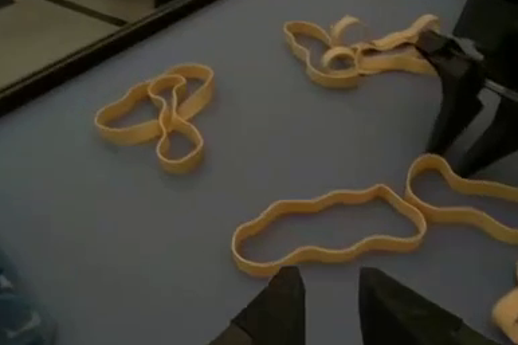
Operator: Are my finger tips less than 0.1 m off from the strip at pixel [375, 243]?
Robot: nope
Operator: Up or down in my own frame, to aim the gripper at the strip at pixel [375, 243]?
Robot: down
